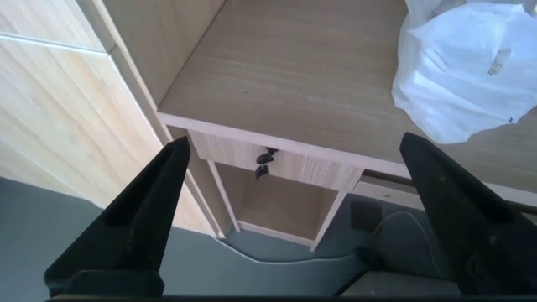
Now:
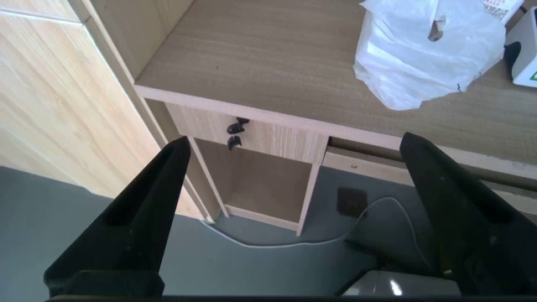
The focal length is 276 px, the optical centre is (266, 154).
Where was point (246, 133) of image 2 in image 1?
[274, 162]
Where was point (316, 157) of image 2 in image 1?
[347, 185]
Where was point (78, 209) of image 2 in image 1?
[85, 223]
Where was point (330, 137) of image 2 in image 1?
[366, 170]
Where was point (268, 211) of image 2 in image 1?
[283, 228]
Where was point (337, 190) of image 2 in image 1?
[350, 204]
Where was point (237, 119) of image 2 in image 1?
[266, 149]
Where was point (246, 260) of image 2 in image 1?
[259, 277]
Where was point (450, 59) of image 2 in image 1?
[506, 92]
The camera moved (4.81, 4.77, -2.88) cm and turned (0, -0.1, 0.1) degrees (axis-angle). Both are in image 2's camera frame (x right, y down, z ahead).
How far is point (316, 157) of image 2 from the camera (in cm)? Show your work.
Match in image 1: (347, 185)
Lens distortion: small
With the camera's turn undone = (347, 185) rotated by (0, 0.1, -0.1) degrees = (348, 185)
Shift in x = 348 - 316 = 32 px
Pixels from centre = 348 - 266 = 82 px
Depth = (focal length * move right - pixels from centre * move ahead) / shift = (276 * 4.81 - 82 * (-2.88)) / 32 = (1327.56 - (-236.16)) / 32 = 1563.72 / 32 = 48.9 cm
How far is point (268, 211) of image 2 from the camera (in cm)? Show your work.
Match in image 1: (283, 228)
Lens distortion: small
With the camera's turn undone = (283, 228) rotated by (0, 0.1, -0.1) degrees = (284, 228)
Shift in y = 228 - 211 = 17 px
Pixels from centre = 228 - 154 = 74 px
Depth = (focal length * move down - pixels from centre * move ahead) / shift = (276 * 4.77 - 74 * (-2.88)) / 17 = (1316.52 - (-213.12)) / 17 = 1529.64 / 17 = 90.0 cm
